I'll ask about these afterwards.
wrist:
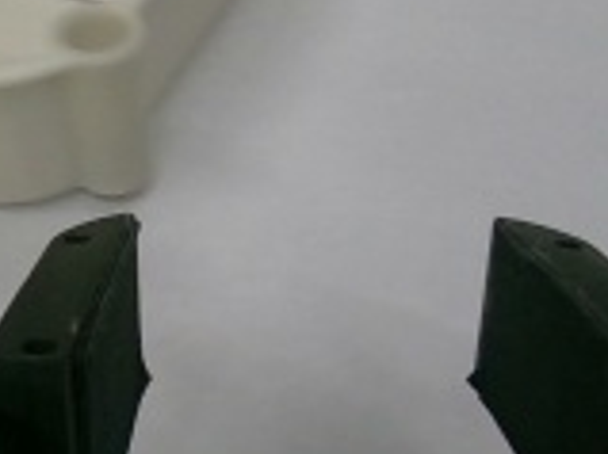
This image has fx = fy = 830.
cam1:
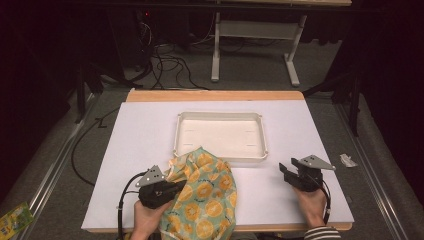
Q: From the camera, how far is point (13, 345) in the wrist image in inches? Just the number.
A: 2.8
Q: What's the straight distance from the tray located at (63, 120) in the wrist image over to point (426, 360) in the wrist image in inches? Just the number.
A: 3.1
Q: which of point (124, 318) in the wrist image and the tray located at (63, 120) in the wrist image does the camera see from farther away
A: tray located at (63, 120) in the wrist image
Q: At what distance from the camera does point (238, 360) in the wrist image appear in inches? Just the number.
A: 5.8
